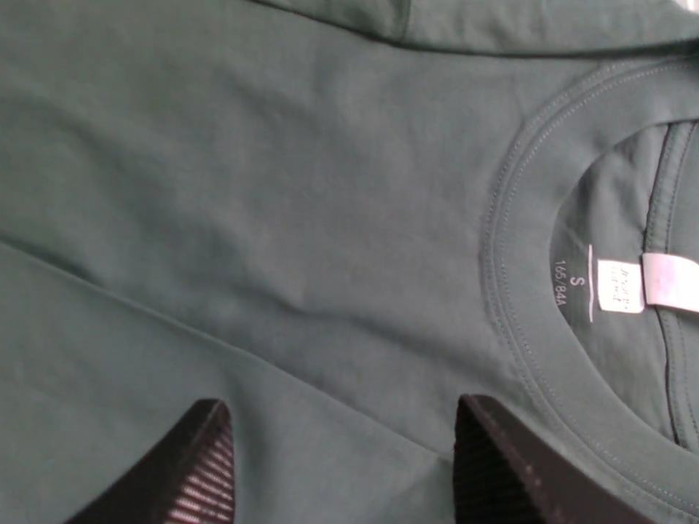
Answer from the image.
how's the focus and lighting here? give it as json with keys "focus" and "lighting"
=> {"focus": "mostly sharp", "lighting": "soft, with gentle shadows in the folds"}
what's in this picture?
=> a close-up of a dark grey-green shirt with its neckline on the right, and two dark gripper fingertips poking in from the bottom edge.
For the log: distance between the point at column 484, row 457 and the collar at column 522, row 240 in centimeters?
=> 17.7 cm
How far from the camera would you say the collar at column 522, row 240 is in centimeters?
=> 26.7 cm
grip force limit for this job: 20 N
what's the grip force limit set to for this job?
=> the grip force limit is 20 N.
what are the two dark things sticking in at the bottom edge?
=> they're the fingertips of the gripper.
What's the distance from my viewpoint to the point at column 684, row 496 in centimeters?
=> 25.8 cm
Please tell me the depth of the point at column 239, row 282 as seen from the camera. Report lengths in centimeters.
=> 25.3 cm
